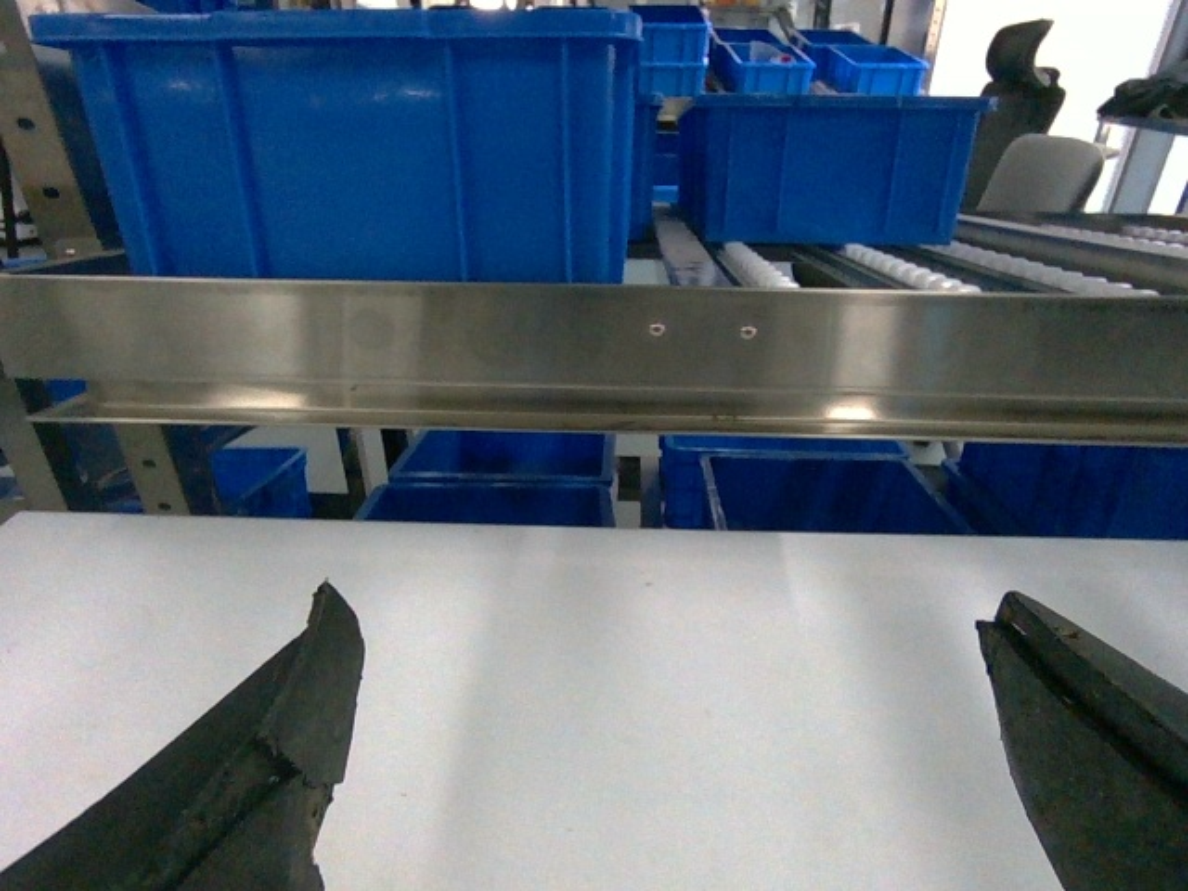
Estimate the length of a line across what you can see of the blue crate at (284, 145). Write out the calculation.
True size ≈ 32.7 cm
Edges: (97, 145), (630, 145)
Size in the image = 630 - 97 = 533 px
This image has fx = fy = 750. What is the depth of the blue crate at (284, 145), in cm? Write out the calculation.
Depth = focal length × true size / size in the image = 750 × 32.7 / 533 = 46.0 cm
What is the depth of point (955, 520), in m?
1.01
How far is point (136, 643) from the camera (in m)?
0.46
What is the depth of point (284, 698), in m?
0.08
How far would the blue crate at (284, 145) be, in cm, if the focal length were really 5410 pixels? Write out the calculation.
Depth = focal length × true size / size in the image = 5410 × 32.7 / 533 = 331.9 cm
